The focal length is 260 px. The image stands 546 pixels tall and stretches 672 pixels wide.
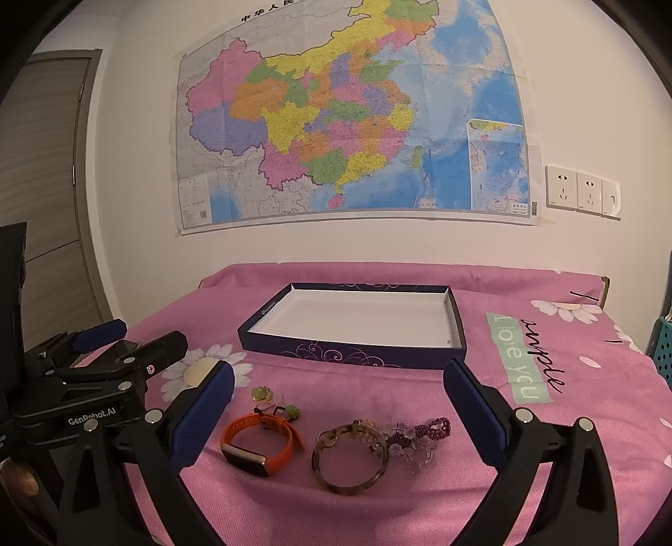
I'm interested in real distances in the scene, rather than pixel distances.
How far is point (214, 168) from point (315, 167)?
29.2cm

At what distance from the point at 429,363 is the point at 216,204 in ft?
2.059

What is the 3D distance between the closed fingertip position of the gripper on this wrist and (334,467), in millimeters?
117

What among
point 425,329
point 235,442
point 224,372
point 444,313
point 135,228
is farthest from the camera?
point 135,228

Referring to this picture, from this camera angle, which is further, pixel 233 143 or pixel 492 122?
pixel 233 143

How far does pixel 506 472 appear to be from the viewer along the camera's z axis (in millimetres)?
41

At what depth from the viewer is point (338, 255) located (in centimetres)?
56.4

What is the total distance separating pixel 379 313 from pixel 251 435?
0.274 meters

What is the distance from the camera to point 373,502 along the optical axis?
0.460ft

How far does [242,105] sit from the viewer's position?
0.483 metres

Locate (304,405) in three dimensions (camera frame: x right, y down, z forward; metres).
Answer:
(-0.034, 0.119, 0.246)

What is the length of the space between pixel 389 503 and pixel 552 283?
53.0 cm

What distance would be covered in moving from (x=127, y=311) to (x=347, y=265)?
3.923 feet

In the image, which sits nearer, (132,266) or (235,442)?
(235,442)

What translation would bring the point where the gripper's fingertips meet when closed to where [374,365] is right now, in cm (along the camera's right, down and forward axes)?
(4.3, 5.2, 16.5)

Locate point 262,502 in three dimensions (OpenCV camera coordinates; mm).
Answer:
(-57, 161, 141)

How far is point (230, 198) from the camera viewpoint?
1.932 feet

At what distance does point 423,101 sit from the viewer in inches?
15.15

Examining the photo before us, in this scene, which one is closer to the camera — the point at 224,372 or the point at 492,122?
the point at 224,372

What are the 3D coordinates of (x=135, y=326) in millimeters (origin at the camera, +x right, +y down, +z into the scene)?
(-427, 76, 416)

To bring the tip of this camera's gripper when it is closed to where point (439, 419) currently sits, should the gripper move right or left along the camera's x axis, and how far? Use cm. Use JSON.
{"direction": "right", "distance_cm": 9.3}

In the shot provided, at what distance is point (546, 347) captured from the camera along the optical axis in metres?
0.263

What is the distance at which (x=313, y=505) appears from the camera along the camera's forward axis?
141 millimetres

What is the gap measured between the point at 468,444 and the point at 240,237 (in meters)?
0.639

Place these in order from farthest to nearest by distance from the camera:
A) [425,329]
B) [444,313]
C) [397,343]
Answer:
[444,313]
[425,329]
[397,343]

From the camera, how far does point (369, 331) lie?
369 mm

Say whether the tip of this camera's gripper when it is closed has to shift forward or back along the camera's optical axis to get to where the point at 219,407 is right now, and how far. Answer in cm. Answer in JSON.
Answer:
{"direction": "back", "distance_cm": 4.3}
